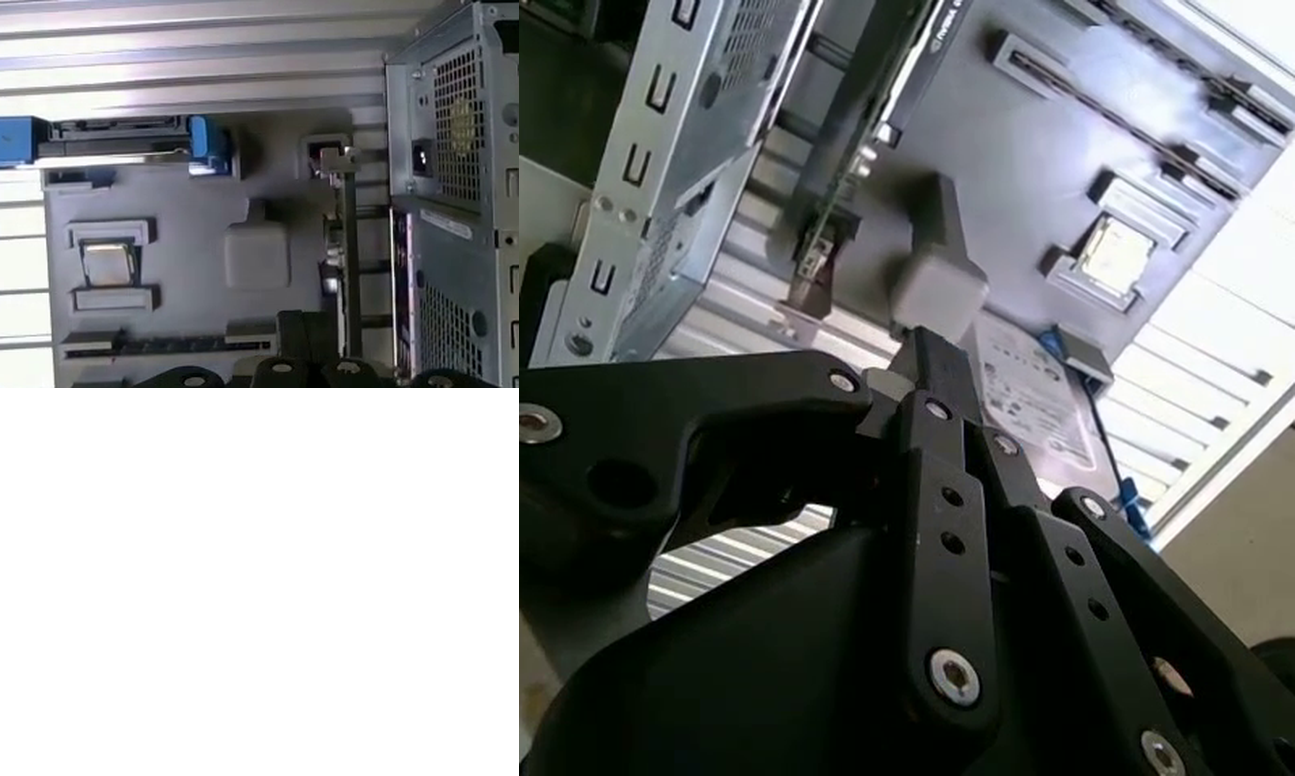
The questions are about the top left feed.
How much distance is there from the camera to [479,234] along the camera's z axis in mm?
224

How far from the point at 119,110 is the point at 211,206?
94mm

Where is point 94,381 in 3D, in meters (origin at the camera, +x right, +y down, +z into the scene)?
(-0.115, 0.131, 0.382)

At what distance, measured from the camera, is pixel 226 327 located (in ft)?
1.247

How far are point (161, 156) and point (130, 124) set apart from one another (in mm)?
18

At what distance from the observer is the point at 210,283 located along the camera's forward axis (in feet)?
1.239

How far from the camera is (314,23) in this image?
372 millimetres

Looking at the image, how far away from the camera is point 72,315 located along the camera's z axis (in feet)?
1.218

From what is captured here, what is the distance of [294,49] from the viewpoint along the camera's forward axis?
373 millimetres

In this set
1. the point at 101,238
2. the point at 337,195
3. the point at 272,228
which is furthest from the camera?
the point at 101,238

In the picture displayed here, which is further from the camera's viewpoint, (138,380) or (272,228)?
(138,380)

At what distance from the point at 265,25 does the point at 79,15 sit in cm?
13.1

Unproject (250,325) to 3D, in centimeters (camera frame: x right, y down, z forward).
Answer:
(-0.6, 9.1, 37.8)

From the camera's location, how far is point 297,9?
1.217 ft

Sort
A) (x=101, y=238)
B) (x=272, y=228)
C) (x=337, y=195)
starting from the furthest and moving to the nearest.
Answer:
1. (x=101, y=238)
2. (x=337, y=195)
3. (x=272, y=228)

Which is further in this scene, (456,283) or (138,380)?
(138,380)

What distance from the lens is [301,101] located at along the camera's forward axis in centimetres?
37.6

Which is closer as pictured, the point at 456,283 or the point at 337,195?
the point at 456,283

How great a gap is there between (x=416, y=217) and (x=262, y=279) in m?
0.117

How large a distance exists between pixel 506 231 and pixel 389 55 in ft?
0.609

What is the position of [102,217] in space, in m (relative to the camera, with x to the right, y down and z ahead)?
(-0.108, 0.016, 0.374)

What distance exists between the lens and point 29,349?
388 millimetres

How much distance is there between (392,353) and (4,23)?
36.1 cm
